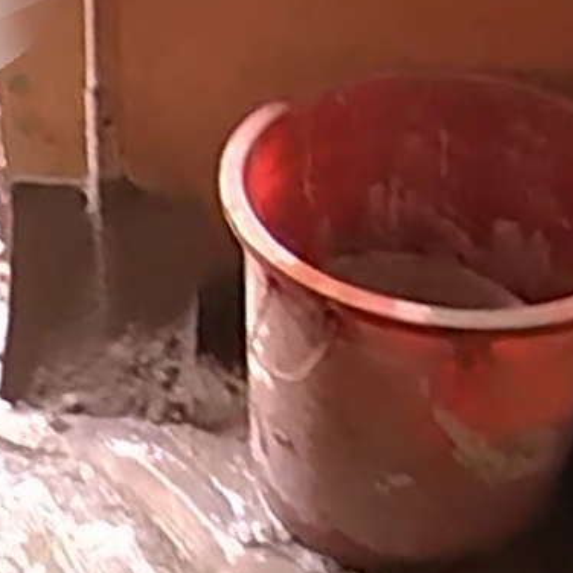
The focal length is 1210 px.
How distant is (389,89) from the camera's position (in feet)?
4.178

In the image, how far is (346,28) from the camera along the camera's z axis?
1.298 m

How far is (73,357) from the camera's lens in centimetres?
142.0

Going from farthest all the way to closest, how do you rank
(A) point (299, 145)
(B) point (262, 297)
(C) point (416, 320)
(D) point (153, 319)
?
1. (D) point (153, 319)
2. (A) point (299, 145)
3. (B) point (262, 297)
4. (C) point (416, 320)

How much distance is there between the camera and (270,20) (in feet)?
4.203

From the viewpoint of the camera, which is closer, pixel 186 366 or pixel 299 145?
pixel 299 145

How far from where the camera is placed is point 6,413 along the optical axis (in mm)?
1409

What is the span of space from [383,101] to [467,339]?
35.0 centimetres

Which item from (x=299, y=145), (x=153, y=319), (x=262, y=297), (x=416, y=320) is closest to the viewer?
(x=416, y=320)

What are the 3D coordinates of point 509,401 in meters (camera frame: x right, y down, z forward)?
(0.195, 0.102, 1.086)

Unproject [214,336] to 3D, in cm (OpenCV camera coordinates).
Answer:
(-8.6, 5.9, 143.4)

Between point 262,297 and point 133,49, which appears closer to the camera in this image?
point 262,297

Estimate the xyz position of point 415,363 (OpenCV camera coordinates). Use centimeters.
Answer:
(11.0, 6.7, 105.1)

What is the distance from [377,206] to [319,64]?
181mm

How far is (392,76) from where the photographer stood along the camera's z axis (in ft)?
4.199

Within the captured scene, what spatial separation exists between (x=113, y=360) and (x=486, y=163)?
47.8 cm

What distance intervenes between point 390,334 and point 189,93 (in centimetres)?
40.7

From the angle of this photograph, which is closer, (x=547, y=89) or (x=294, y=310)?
(x=294, y=310)

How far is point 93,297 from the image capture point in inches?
55.02

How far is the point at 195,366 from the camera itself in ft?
4.706

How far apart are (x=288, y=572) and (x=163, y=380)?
0.937 ft

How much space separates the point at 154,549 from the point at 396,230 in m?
0.439

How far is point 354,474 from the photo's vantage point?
1.145 meters
